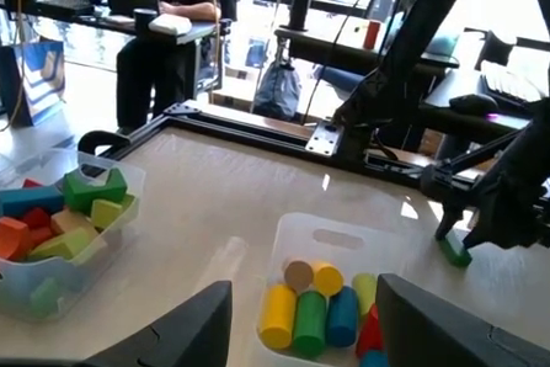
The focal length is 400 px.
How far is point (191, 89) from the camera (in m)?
2.432
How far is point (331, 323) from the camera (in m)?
0.382
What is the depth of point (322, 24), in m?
1.120
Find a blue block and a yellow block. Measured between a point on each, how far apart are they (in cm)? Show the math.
Blue block: at (16, 201), depth ~ 40.4 cm
Yellow block: at (276, 328), depth ~ 36.7 cm
Offset across the image ~ 28.8 cm
Depth offset = 40.4 - 36.7 = 3.7 cm
Total distance = sqrt(offset across the image**2 + depth offset**2) = sqrt(28.8**2 + 3.7**2) = 29.0 cm
